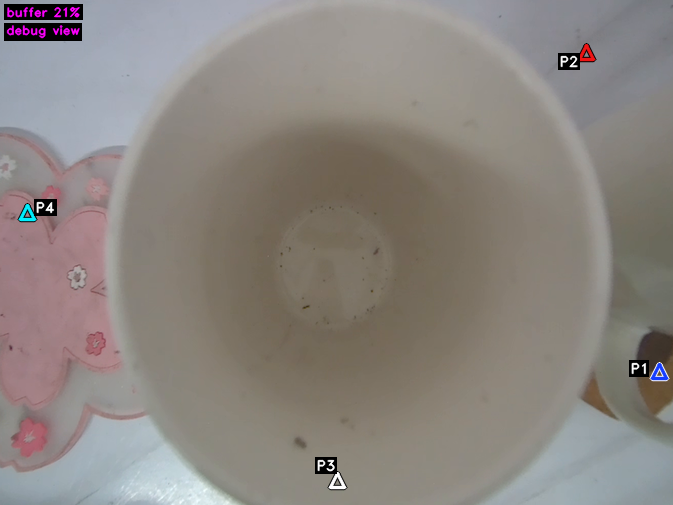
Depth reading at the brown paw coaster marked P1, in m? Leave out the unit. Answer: 0.153
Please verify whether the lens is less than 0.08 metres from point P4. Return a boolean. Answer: false
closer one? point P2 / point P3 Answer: point P3
